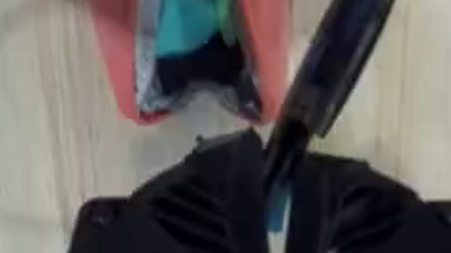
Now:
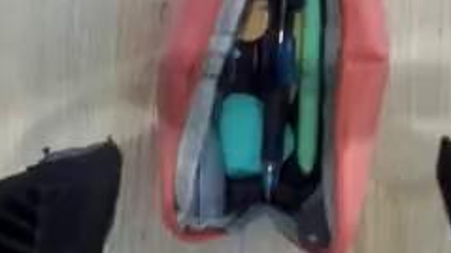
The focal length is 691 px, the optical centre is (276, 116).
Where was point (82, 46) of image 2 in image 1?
out of view
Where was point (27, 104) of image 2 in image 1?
out of view
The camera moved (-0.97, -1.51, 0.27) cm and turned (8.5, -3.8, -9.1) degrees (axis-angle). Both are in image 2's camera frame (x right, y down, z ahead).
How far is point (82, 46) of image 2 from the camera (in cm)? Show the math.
Match in image 1: out of view, so can't triangulate
Depth by eye ≈ 35.9 cm
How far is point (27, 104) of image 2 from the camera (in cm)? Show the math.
Match in image 1: out of view, so can't triangulate
Depth by eye ≈ 36.1 cm
